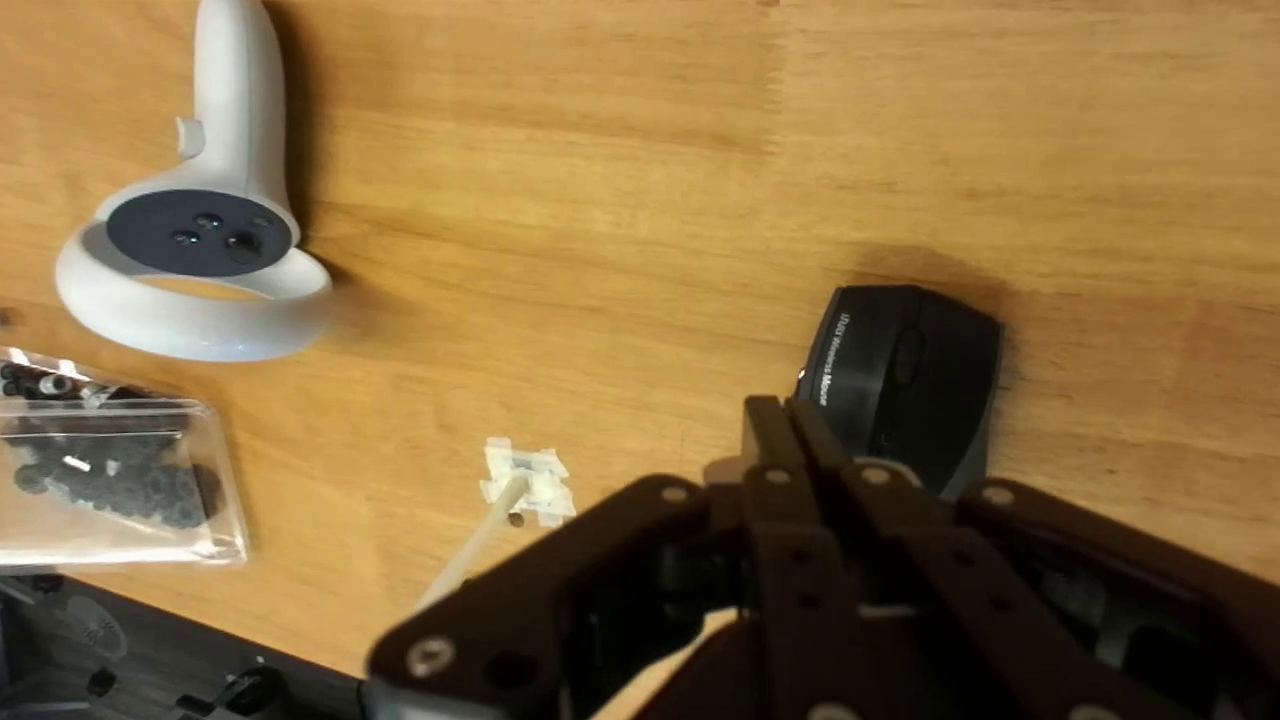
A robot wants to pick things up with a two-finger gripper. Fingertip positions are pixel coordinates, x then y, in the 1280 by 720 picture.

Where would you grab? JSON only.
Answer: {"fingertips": [[464, 505], [521, 541]]}

